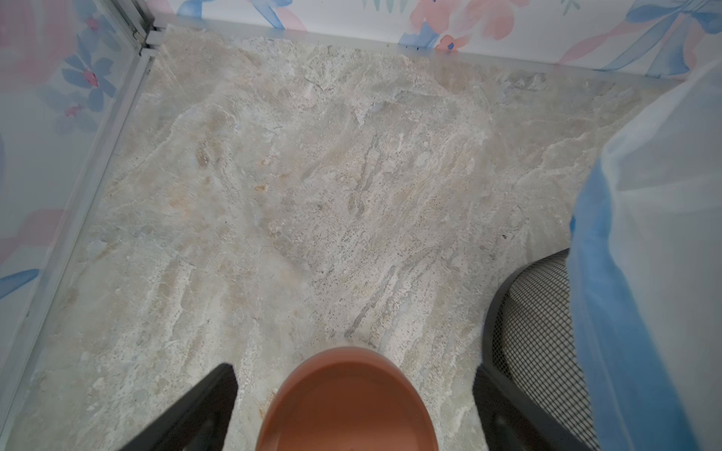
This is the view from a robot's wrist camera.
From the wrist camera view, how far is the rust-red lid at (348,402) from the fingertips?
3 centimeters
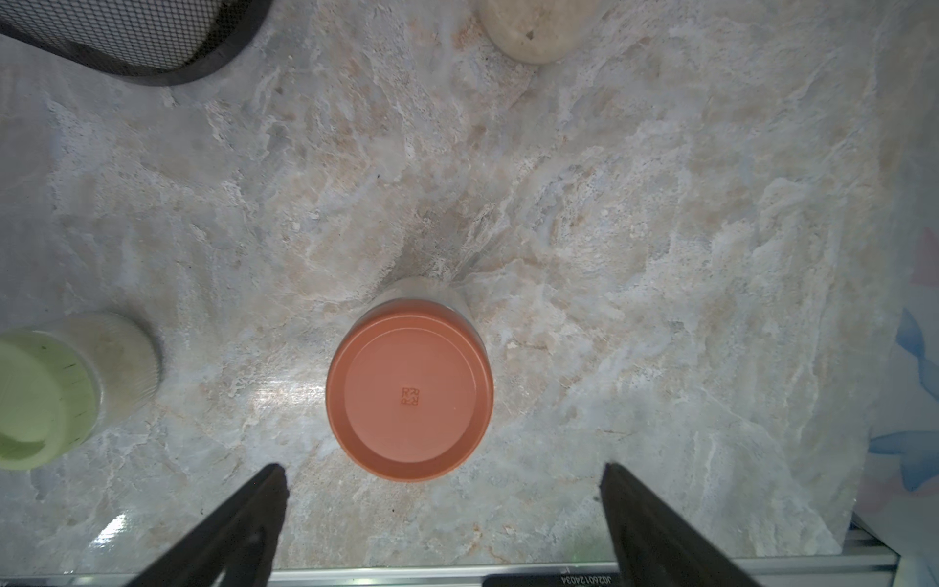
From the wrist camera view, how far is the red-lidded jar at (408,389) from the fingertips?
6 centimeters
